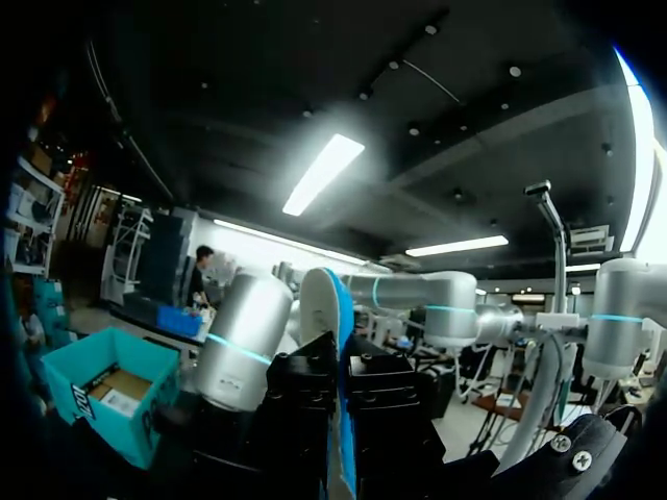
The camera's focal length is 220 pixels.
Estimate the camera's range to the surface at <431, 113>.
Along the camera's viewing axis, the surface at <431, 113> is 1.7 m out.
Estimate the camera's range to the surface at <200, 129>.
Along the camera's viewing axis, the surface at <200, 129> is 2.4 m out.
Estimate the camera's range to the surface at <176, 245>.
Along the camera's viewing axis, the surface at <176, 245> is 1.4 m out.
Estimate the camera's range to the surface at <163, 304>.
Along the camera's viewing axis, the surface at <163, 304> is 1.2 m out.
